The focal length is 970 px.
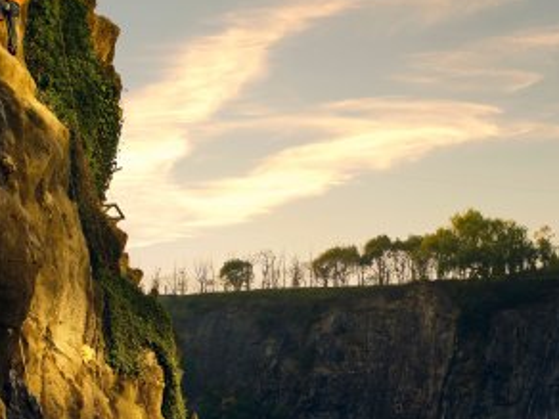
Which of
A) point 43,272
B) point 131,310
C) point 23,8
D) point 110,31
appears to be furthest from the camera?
point 110,31

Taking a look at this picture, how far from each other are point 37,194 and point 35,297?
2809 mm

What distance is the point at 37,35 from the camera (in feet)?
109

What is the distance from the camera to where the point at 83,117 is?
3897 centimetres

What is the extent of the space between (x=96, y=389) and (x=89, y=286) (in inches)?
133

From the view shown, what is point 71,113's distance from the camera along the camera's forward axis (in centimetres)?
3628

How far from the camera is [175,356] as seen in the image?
44232 mm

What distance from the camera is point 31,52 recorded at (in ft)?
107

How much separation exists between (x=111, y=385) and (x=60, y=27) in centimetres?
1344

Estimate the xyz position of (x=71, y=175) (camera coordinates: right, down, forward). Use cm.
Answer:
(-750, -124, 3483)

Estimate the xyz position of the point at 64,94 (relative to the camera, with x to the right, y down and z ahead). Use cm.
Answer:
(-800, -426, 3567)

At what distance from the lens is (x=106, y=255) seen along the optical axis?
38356 mm

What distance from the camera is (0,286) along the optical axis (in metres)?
22.0

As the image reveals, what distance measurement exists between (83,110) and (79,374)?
13.3 metres

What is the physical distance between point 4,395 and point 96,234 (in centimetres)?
1461

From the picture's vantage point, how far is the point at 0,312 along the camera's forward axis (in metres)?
22.2

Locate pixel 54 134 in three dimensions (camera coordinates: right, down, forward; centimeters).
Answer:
(-664, -220, 2837)

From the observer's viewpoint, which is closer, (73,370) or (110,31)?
(73,370)

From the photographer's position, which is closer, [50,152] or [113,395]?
[50,152]

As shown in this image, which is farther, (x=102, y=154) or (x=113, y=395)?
(x=102, y=154)

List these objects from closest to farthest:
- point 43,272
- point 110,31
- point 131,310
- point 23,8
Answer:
point 43,272 → point 23,8 → point 131,310 → point 110,31

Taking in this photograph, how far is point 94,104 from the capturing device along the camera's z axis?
40431 millimetres

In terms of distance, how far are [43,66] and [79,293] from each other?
28.0 ft
